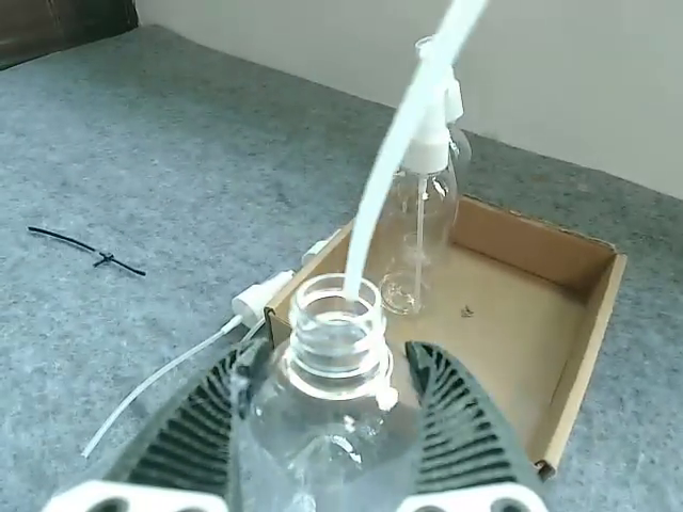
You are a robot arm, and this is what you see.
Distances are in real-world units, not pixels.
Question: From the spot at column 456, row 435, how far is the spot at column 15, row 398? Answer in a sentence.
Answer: A straight line from the spot at column 456, row 435 to the spot at column 15, row 398 would be 264 mm long.

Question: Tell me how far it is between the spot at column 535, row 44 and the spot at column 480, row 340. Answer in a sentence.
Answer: The spot at column 535, row 44 and the spot at column 480, row 340 are 259 mm apart.

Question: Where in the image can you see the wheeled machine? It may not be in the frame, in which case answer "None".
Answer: None

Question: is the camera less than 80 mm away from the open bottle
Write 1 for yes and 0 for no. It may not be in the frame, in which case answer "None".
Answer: 0

